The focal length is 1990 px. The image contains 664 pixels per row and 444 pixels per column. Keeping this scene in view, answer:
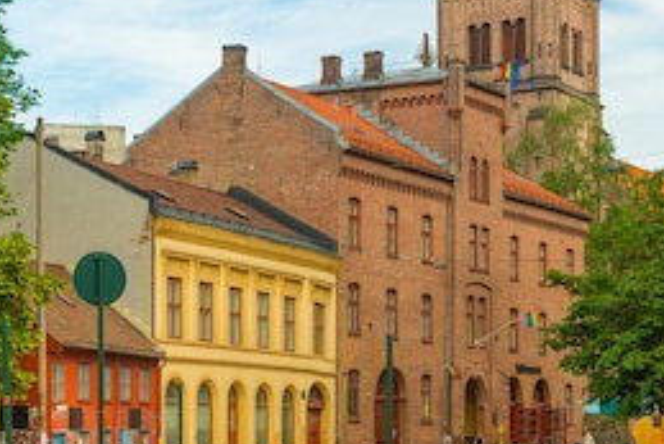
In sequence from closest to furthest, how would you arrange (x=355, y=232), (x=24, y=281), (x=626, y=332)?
(x=24, y=281) < (x=626, y=332) < (x=355, y=232)

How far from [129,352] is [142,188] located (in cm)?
660

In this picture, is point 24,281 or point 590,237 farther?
point 590,237

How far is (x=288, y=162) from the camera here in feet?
243

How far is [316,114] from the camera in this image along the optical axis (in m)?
74.3

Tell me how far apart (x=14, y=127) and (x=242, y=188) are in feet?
79.3

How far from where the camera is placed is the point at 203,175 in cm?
7620

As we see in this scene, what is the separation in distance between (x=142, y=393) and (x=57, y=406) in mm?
7184

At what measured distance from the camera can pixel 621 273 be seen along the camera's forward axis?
209 feet

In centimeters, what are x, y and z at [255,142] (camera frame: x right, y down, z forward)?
(-291, -301, 7508)

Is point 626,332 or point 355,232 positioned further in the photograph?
point 355,232

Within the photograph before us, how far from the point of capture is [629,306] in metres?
62.2

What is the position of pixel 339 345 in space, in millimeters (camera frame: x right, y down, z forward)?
(281, 4591, 74565)

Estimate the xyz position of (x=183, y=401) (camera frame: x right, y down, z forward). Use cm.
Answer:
(-469, 565, 6286)

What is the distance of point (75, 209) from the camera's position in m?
63.6

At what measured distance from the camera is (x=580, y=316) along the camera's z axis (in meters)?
62.8

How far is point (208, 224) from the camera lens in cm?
6492

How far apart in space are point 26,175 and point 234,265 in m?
7.58

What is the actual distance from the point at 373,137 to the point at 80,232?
758 inches

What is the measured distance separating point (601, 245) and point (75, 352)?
19.3 meters

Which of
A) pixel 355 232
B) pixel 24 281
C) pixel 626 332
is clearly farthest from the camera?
pixel 355 232

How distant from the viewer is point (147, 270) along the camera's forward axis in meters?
61.8

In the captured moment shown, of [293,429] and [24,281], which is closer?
[24,281]
